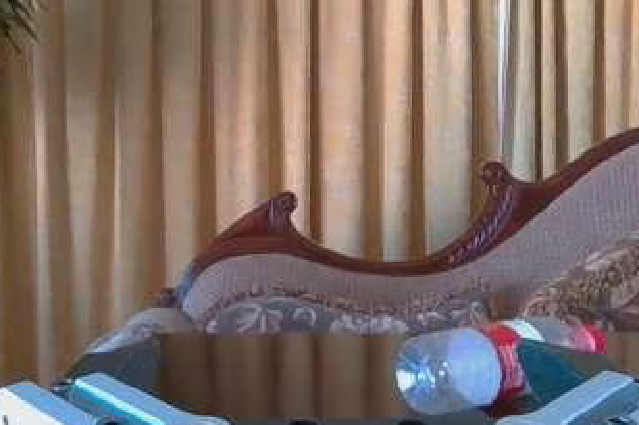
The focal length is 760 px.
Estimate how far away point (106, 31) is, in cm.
253.4
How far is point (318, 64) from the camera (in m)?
2.530
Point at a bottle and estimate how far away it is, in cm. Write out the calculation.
Pixel: (449, 370)
Edge pixels: (494, 323), (506, 399)
Size in pixels = √((506 - 494)² + (399 - 323)²) = 77 px
True size ≈ 6.0 cm
Depth = focal length · true size / size in pixels = 760 · 6.0 / 77 = 59.2 cm
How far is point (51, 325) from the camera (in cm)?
255.2
